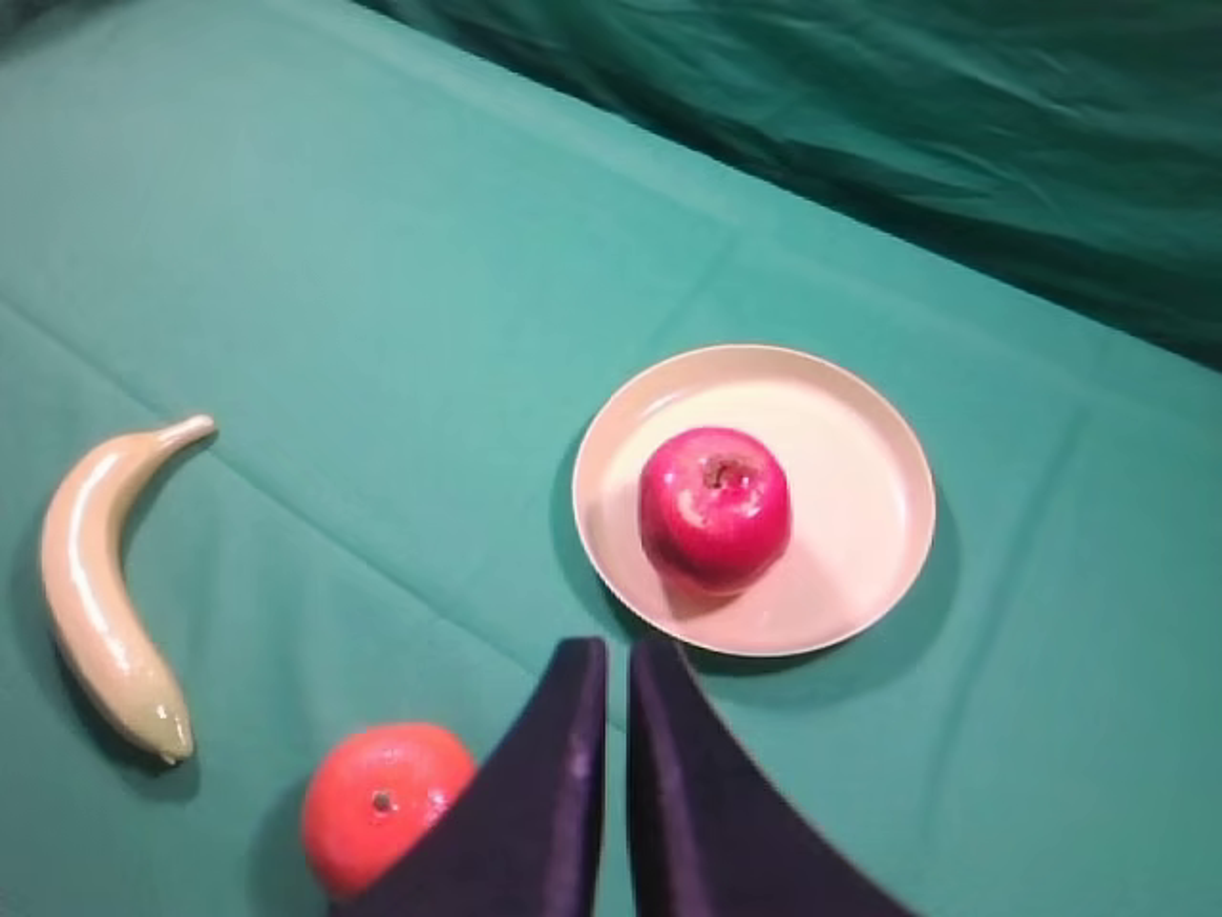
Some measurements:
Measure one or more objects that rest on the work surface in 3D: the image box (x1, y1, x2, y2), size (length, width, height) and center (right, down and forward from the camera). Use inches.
1. yellow banana: [40, 415, 216, 764]; [7.4, 2.8, 1.4]; [-9.5, 2.5, 18.9] in

